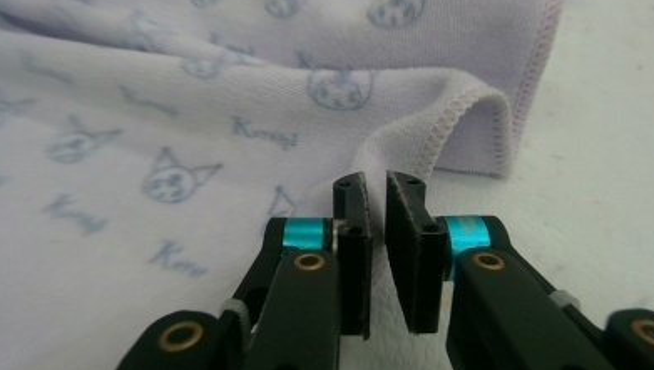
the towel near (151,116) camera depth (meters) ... 0.153
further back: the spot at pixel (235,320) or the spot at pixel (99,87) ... spot at pixel (99,87)
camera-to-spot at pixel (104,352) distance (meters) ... 0.111
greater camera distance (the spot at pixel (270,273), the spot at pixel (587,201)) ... spot at pixel (587,201)
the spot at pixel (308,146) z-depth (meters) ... 0.130
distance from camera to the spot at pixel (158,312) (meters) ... 0.117
